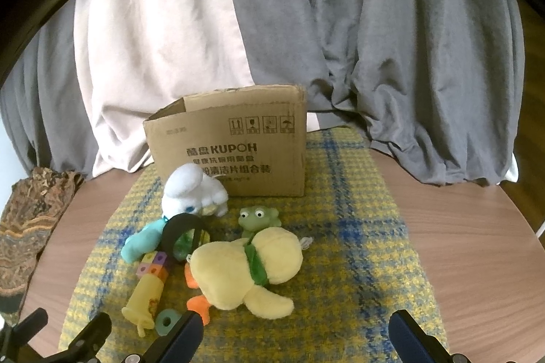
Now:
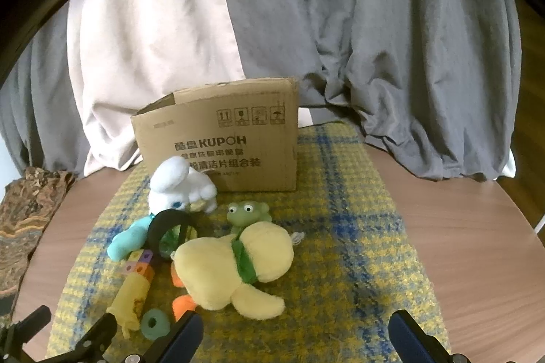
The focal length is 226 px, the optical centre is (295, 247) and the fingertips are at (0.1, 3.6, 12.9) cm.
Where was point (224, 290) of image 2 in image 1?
[237, 291]
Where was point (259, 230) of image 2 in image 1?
[271, 236]
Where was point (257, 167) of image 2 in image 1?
[267, 173]
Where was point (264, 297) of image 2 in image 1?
[275, 298]
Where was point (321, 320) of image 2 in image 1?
[328, 319]
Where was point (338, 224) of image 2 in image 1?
[345, 229]
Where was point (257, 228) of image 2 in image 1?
[269, 234]
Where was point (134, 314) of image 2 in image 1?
[149, 314]
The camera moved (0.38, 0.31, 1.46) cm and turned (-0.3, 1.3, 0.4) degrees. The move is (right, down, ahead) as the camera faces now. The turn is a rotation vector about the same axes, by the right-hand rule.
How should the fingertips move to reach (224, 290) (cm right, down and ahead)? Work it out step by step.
In image 1: (237, 291)
Lens distortion: small
With the camera's turn undone = (237, 291) rotated by (0.3, -1.3, -0.4) degrees = (232, 290)
Disparity in x = 232 - 224 = 8 px, too small to triangulate
Depth ≈ 18.5 cm
Right of the camera ≈ -6.1 cm
Down from the camera ≈ 3.7 cm
From the fingertips = (right, down, depth) - fingertips = (-6.1, 3.7, 18.5) - (0.1, 3.6, 12.9) = (-6.2, 0.1, 5.6) cm
Between the fingers? no
